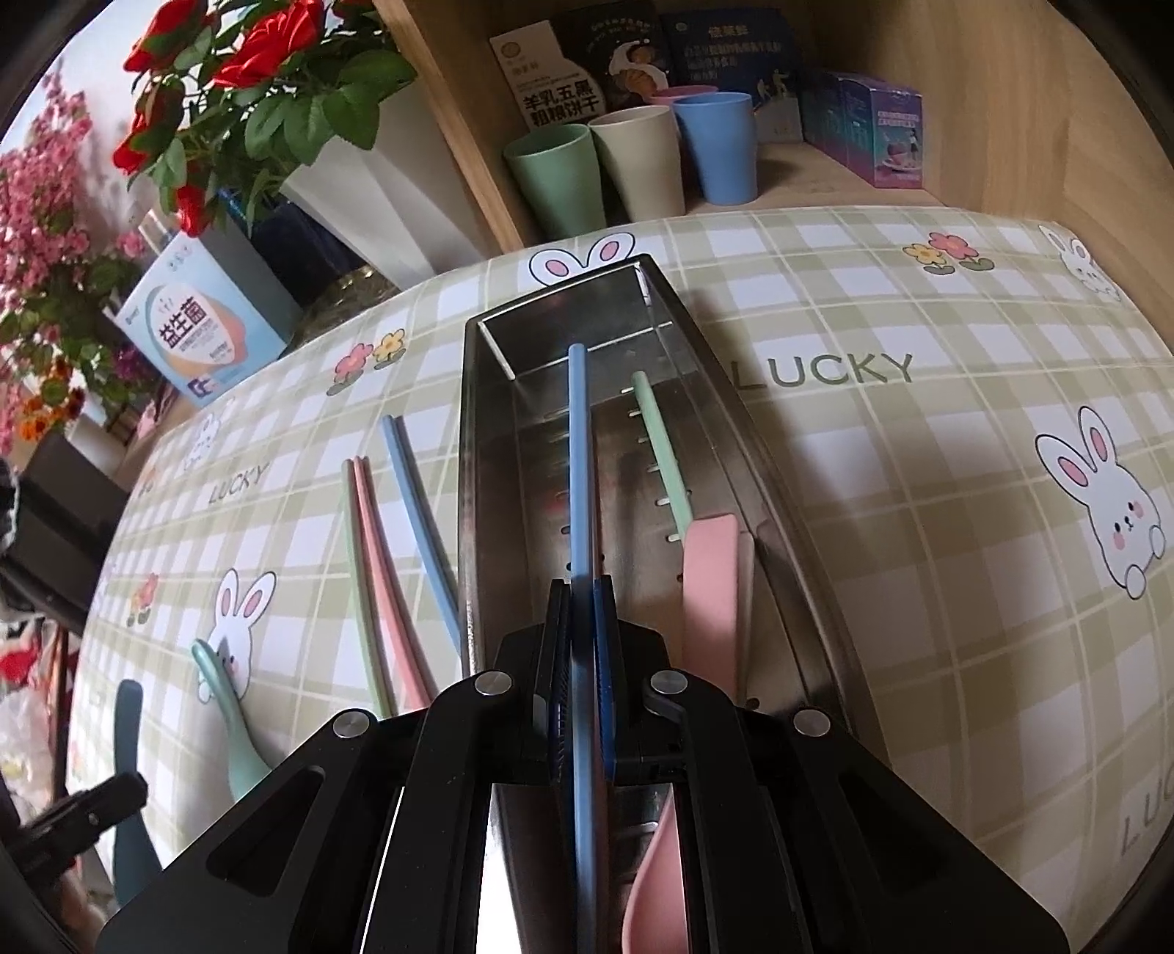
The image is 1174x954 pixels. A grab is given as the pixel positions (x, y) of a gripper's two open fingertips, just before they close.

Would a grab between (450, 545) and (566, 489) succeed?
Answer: Yes

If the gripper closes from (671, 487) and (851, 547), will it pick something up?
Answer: Yes

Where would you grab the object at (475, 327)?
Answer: [[685, 478], [773, 435]]

